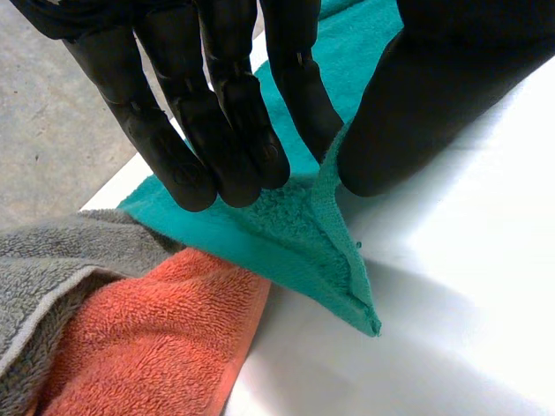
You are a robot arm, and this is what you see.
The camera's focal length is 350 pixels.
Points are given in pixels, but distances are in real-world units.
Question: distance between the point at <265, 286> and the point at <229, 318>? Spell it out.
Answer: Twenty-three millimetres

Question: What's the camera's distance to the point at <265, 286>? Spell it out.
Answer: One hundred seventy-three millimetres

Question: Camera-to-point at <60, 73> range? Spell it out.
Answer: Five hundred thirty-eight millimetres

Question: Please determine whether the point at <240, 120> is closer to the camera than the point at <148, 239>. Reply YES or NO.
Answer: YES

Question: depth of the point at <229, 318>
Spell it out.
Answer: One hundred sixty-three millimetres

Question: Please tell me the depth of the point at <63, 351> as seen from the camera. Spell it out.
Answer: One hundred fifty-five millimetres

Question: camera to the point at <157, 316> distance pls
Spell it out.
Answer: One hundred sixty millimetres

